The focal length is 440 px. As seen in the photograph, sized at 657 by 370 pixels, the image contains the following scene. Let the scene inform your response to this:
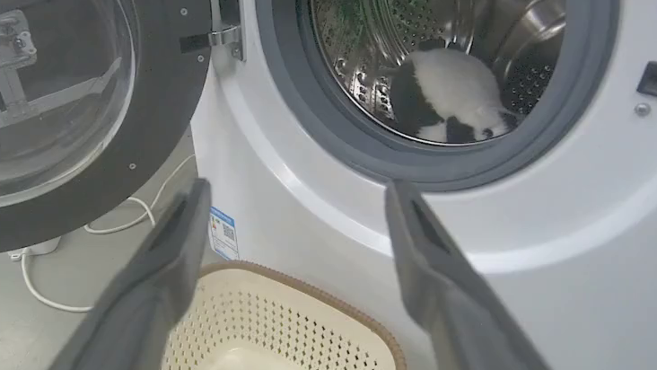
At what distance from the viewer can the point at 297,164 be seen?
56.6cm

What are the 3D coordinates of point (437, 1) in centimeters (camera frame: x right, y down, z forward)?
(17.8, -30.2, 72.8)

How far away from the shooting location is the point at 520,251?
16.48 inches

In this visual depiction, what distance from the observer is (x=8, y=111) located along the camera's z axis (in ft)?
1.214

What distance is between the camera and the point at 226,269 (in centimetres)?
60.2

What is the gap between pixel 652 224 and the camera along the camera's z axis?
0.327 metres

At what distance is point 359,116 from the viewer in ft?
1.860

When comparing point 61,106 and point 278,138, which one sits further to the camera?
point 278,138

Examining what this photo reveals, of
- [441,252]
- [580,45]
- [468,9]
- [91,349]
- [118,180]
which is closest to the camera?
[91,349]

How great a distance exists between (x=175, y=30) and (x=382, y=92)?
32.7 cm

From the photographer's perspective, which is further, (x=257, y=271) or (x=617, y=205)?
(x=257, y=271)

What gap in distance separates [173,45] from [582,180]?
415 millimetres

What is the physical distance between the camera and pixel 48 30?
14.10 inches

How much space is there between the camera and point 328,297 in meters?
0.561

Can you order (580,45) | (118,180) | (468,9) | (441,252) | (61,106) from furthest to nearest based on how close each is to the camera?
(468,9) → (118,180) → (61,106) → (580,45) → (441,252)

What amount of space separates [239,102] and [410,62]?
258mm

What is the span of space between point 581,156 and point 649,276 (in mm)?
100

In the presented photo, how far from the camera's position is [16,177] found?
391 millimetres

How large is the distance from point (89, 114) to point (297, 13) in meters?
0.261

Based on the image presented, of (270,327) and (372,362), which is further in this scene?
(270,327)

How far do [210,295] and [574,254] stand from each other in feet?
1.472

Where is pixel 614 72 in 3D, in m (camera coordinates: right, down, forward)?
(0.197, -0.078, 0.316)

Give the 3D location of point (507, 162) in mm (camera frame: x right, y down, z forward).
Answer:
(153, -19, 394)
